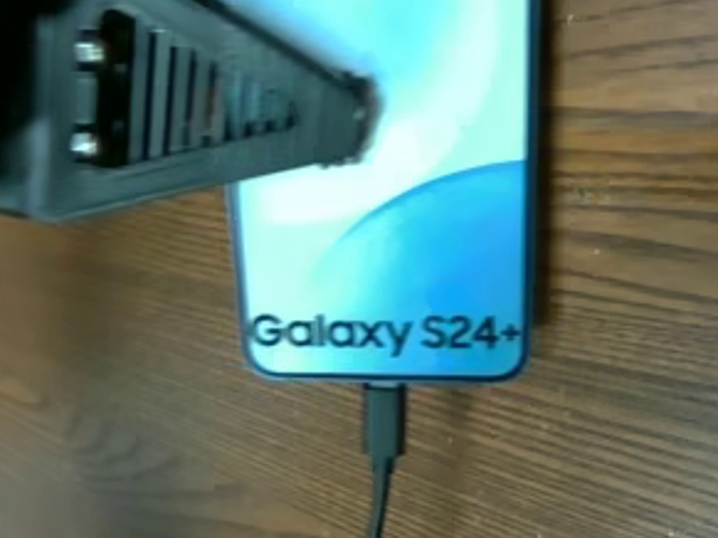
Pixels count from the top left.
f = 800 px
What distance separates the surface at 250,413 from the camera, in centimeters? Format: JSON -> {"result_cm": 32.1}
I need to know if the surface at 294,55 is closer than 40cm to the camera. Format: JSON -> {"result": true}
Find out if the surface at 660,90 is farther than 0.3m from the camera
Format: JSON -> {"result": false}
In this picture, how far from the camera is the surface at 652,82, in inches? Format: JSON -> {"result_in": 7.0}
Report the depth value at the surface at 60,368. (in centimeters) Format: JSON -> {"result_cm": 43.5}
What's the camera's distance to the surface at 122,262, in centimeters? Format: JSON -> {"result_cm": 36.0}
